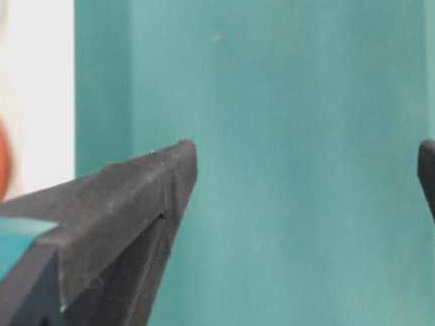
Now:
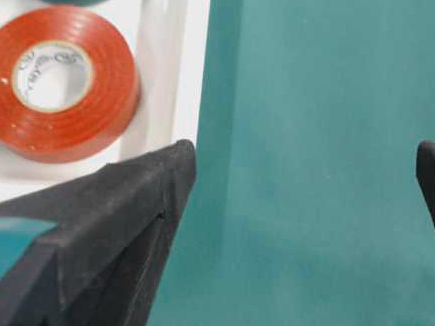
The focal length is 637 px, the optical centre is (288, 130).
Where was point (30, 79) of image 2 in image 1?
out of view
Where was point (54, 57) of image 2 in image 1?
out of view
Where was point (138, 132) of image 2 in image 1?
hidden
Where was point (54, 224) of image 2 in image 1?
on the gripper
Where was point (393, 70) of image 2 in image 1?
[332, 94]
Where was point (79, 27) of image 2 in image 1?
out of view
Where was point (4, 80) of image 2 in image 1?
out of view
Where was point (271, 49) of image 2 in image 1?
[174, 79]
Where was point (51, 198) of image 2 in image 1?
on the gripper
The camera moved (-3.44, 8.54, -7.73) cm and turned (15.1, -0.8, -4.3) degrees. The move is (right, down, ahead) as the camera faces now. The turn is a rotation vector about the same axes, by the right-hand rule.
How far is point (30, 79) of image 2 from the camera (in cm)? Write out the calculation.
Match in image 1: out of view, so can't triangulate
Depth ≈ 31.1 cm
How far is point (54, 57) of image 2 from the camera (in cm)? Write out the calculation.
Match in image 1: out of view, so can't triangulate
Depth ≈ 31.3 cm
